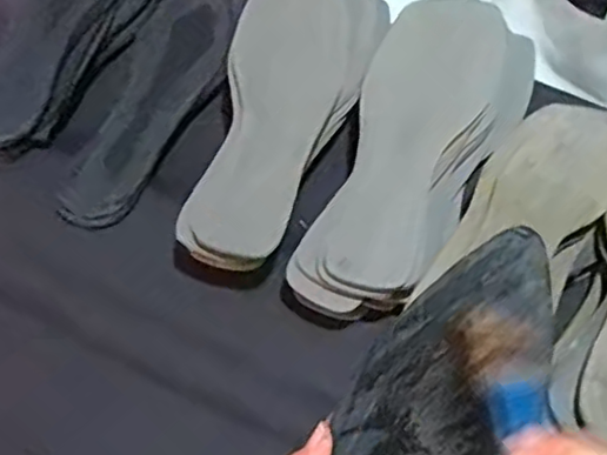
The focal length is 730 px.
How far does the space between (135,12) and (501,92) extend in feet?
1.062

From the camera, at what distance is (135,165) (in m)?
0.588

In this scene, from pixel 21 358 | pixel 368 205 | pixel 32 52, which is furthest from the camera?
pixel 32 52

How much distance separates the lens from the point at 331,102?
1.776ft

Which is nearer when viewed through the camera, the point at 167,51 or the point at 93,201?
the point at 93,201

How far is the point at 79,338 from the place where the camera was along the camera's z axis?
1.789ft

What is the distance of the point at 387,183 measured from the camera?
0.499 meters

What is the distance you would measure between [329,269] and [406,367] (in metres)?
0.179

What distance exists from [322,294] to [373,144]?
0.116 metres

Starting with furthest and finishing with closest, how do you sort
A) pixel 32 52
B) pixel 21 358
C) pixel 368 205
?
pixel 32 52 → pixel 21 358 → pixel 368 205

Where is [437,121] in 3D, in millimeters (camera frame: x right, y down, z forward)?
(97, -77, 527)

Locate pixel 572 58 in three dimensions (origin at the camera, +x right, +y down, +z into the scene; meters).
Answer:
(0.290, -0.182, 0.775)

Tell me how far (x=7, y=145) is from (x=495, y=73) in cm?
38.1

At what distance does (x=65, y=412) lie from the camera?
54.0 centimetres

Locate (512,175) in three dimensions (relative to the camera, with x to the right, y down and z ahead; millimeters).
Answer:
(149, -37, 512)

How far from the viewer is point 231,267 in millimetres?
509

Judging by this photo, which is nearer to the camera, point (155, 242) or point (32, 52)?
point (155, 242)

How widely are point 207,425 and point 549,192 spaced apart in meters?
0.306

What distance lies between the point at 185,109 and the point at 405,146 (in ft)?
0.651

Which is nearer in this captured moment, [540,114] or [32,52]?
[540,114]

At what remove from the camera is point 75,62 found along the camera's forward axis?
2.042 ft

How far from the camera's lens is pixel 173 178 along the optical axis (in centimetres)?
57.5

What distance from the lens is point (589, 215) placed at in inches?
19.29
